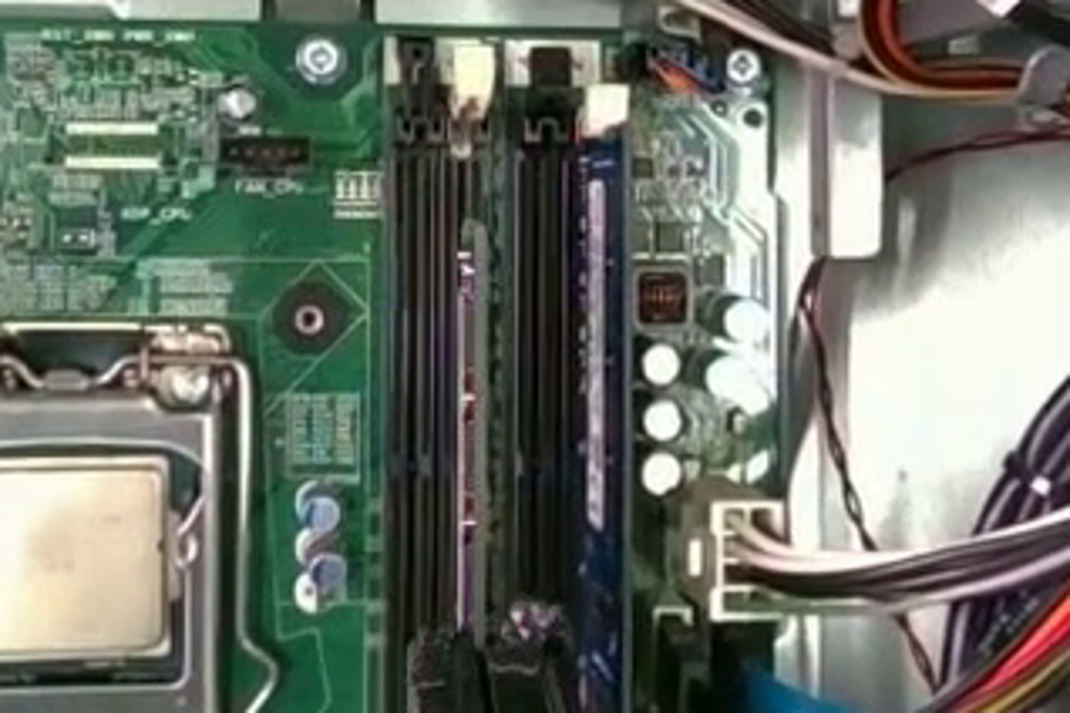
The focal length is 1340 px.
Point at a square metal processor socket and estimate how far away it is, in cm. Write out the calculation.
Pixel: (72, 583)
Edges: (70, 459), (70, 660)
Apparent size = 660 - 459 = 201 px
True size: about 3.2 cm
Distance = focal length * true size / apparent size = 1340 * 3.2 / 201 = 21.3 cm
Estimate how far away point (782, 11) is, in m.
0.221
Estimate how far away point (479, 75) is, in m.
0.213
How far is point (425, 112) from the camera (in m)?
0.220
